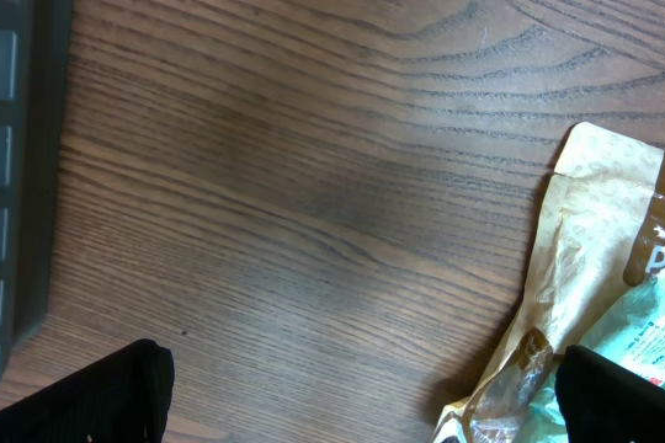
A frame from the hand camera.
**Can you tell me the distance from the gripper's fingers to the snack bag at pixel column 643, row 215? No need to be exact.**
17 cm

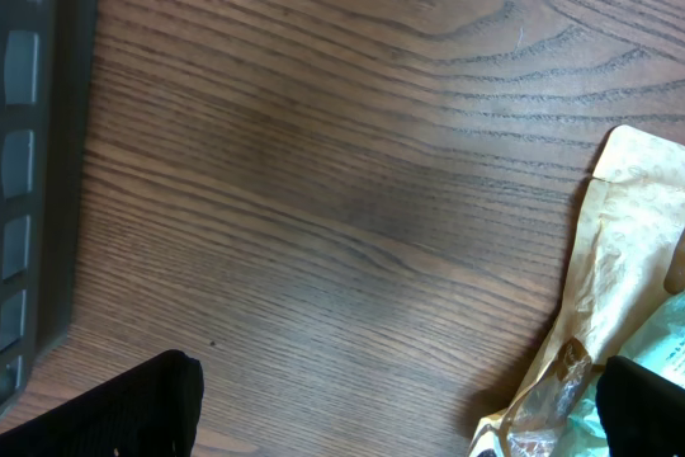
**Can you tell me the distance from the gripper's fingers to the snack bag at pixel column 684, row 221? No need to be exact.**
17 cm

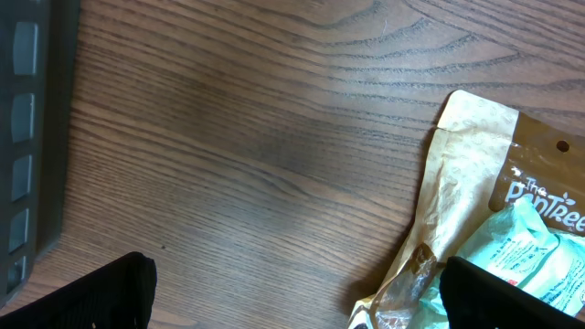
**Can you tell me the distance from the gripper's fingers to the snack bag at pixel column 503, row 159? No need to be exact.**
17 cm

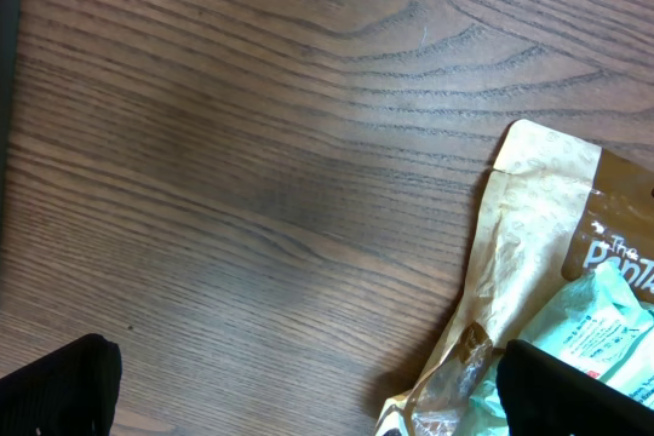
**Can you tell me the distance from the gripper's fingers to the snack bag at pixel column 580, row 211? No need to be exact.**
17 cm

